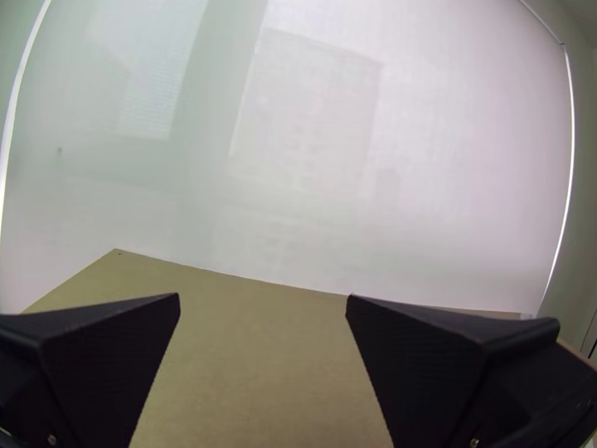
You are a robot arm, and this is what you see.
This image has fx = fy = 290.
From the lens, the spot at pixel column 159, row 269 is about 48.1 centimeters away.
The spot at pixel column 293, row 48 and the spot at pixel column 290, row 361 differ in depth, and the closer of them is the spot at pixel column 290, row 361.
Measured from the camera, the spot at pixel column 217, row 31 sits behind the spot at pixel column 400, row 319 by 39.5 centimeters.
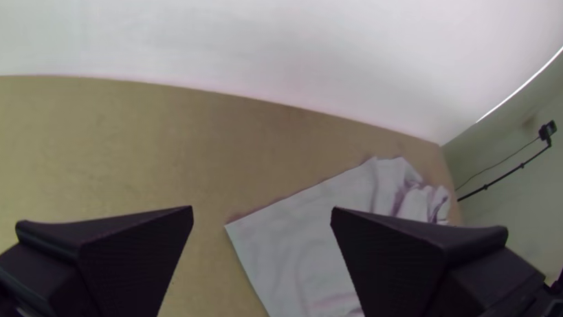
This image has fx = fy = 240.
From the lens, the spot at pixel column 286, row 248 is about 27.5 centimeters away.
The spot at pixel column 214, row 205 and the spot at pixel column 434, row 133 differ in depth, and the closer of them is the spot at pixel column 214, row 205.
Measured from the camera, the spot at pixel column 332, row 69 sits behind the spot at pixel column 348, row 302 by 7.6 centimeters.
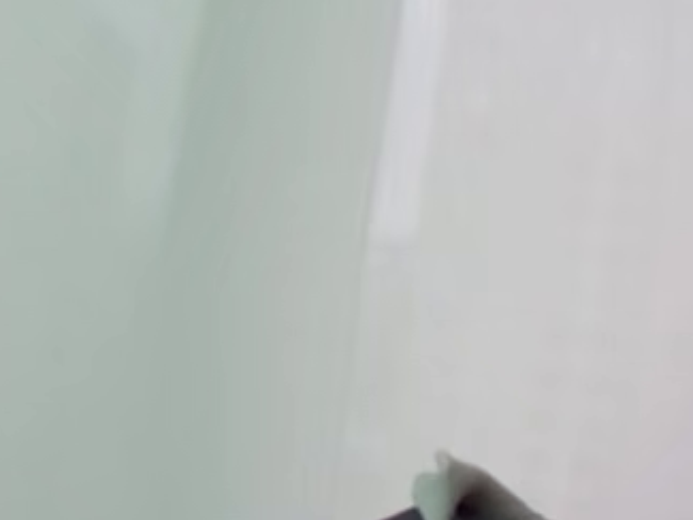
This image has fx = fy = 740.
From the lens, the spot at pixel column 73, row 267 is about 44.5 centimeters away.
